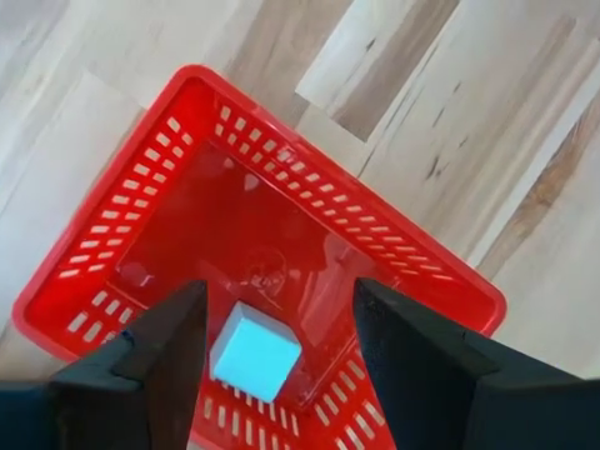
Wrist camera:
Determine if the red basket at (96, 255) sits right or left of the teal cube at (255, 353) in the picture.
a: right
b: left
b
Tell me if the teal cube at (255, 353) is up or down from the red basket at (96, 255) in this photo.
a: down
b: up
a
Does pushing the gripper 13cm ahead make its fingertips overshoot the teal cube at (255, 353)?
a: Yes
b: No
a
